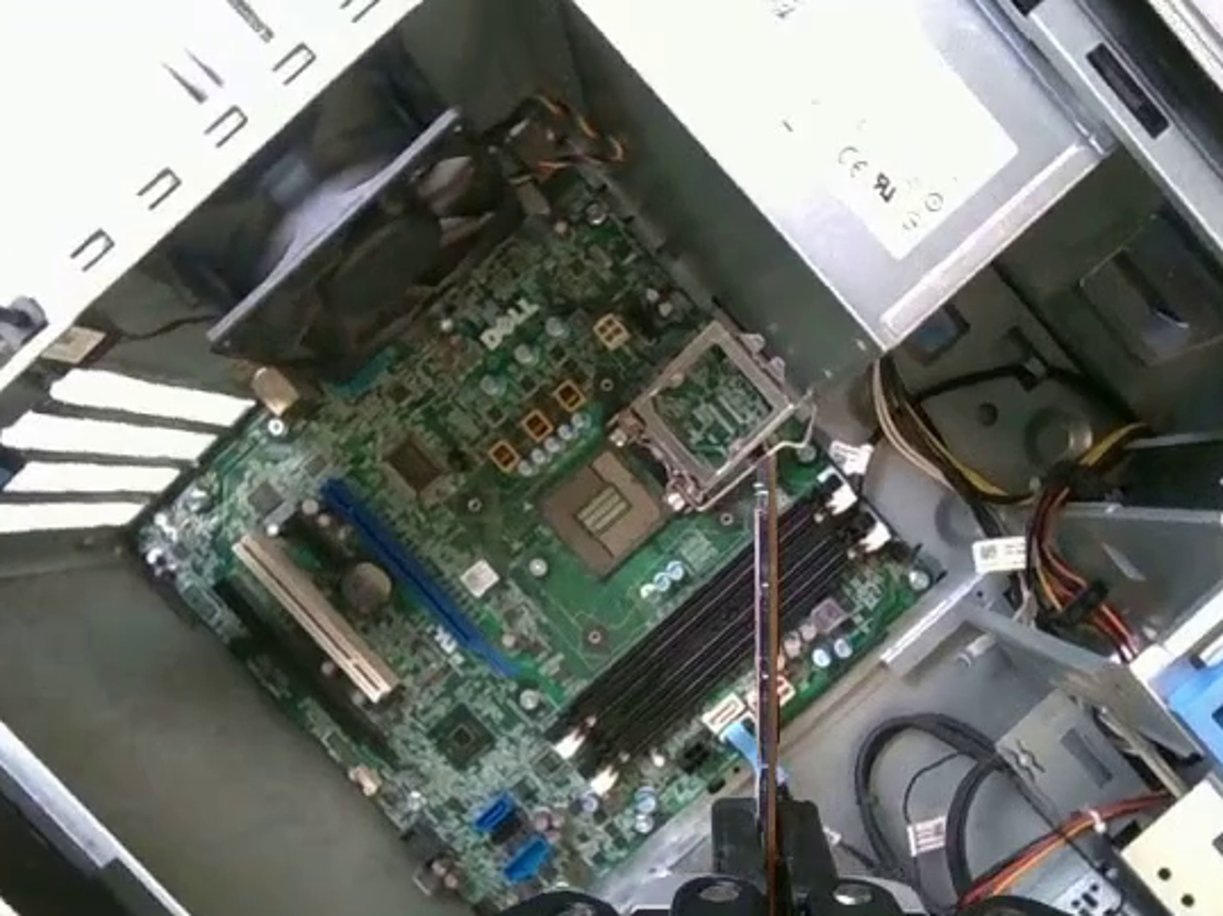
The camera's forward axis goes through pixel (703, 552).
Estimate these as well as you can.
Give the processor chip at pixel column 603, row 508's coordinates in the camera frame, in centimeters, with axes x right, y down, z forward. (-4.2, -1.8, 37.8)
